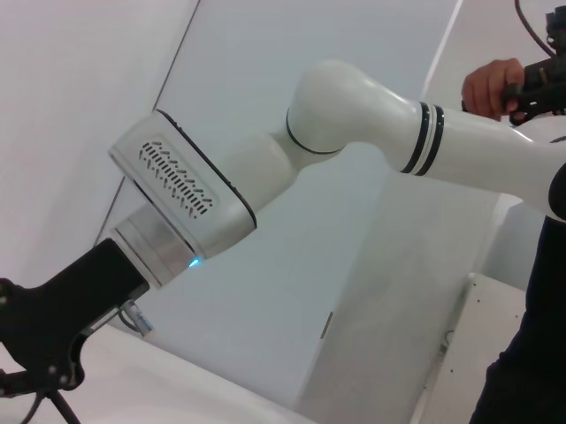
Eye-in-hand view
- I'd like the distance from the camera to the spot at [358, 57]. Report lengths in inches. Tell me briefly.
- From where the picture was taken, the spot at [358, 57] is about 33.4 in away.
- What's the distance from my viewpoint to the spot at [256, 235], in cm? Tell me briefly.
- The camera is separated from the spot at [256, 235] by 85.2 cm.
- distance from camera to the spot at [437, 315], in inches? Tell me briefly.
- In this image, the depth of the spot at [437, 315] is roughly 73.3 in.
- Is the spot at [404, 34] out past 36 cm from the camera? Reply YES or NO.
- YES.
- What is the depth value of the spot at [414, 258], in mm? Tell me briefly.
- Relative to the camera, the spot at [414, 258] sits at a depth of 1813 mm.
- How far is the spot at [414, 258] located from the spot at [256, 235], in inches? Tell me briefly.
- The distance of the spot at [414, 258] from the spot at [256, 235] is about 42.7 in.
